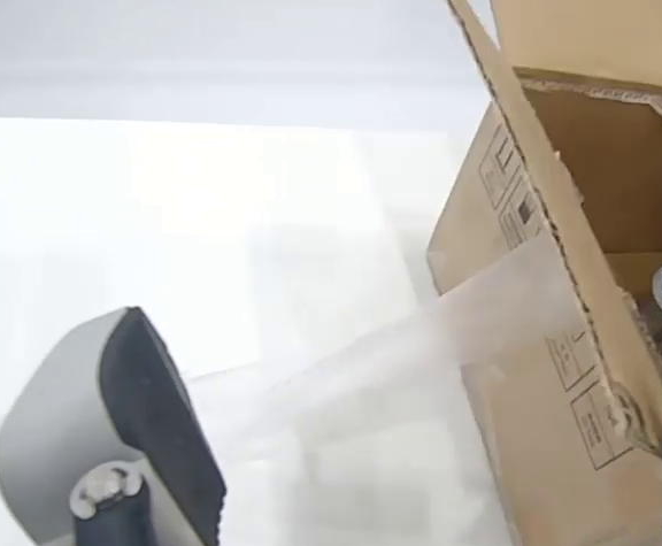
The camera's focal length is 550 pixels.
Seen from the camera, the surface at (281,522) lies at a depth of 29 cm.
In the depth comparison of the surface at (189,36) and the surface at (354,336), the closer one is the surface at (354,336).
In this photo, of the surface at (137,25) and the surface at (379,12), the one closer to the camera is the surface at (137,25).
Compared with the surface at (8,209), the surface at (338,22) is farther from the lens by 136 cm.
